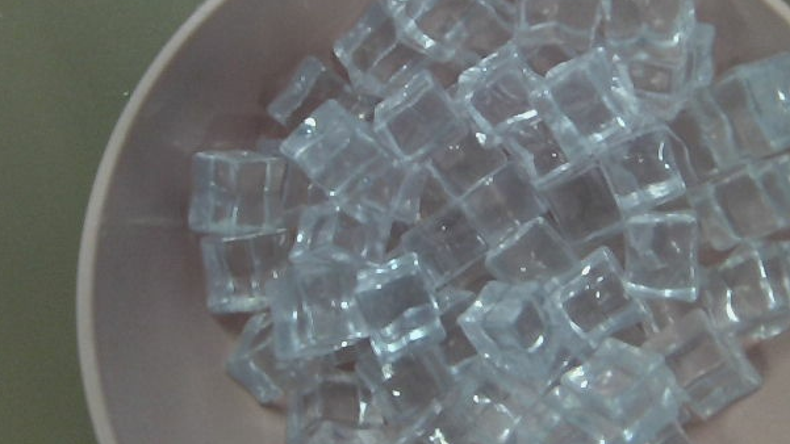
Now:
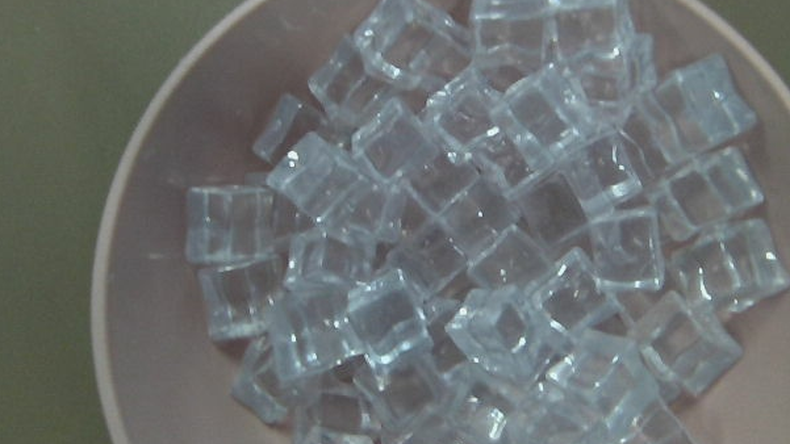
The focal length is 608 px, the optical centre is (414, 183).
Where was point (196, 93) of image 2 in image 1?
[212, 47]
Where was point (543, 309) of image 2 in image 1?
[563, 309]
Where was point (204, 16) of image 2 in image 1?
out of view
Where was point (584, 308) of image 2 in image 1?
[605, 312]
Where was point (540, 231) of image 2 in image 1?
[568, 226]
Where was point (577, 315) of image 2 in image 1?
[598, 319]
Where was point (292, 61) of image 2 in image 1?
[318, 20]
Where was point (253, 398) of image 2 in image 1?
[248, 376]
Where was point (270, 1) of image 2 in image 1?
out of view
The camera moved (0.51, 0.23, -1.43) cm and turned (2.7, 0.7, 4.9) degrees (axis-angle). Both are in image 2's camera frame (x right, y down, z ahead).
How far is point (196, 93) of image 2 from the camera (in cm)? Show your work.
Same point in image 1: (212, 47)
Lens distortion: small
Without the rotation = (212, 47) rotated by (-2.7, -0.7, -4.9) degrees = (196, 94)
Shift in y = 94 - 93 = 1 px, too small to triangulate
Depth by eye ≈ 17.7 cm
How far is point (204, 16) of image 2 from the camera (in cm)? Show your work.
Same point in image 1: out of view, so can't triangulate
Depth by eye ≈ 28.5 cm
